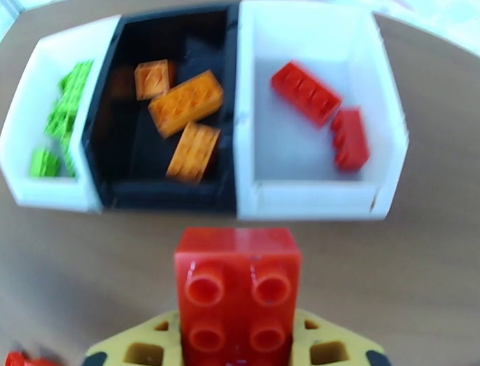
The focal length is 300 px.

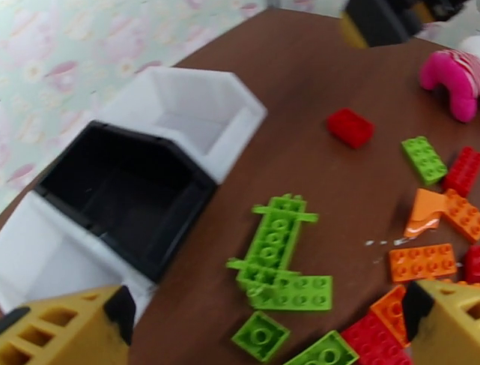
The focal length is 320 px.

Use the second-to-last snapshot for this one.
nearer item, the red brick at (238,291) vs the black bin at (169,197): red brick
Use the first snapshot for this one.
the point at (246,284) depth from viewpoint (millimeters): 67
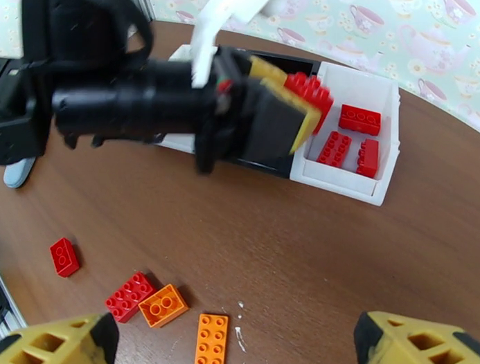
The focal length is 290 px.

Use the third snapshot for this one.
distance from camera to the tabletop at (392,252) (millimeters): 311
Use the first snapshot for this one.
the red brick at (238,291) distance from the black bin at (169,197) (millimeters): 163
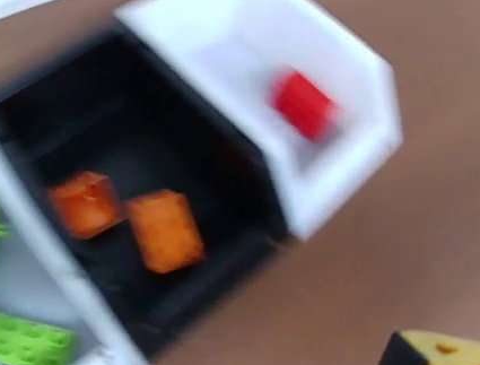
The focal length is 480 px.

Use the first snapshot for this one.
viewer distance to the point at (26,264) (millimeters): 255
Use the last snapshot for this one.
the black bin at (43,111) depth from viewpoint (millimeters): 288
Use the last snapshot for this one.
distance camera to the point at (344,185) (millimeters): 320
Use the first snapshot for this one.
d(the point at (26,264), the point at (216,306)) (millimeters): 313
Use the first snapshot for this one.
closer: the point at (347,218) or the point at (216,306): point at (216,306)
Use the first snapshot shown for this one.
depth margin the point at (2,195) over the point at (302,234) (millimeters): 40
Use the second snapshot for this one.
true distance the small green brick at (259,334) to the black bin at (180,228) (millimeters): 120
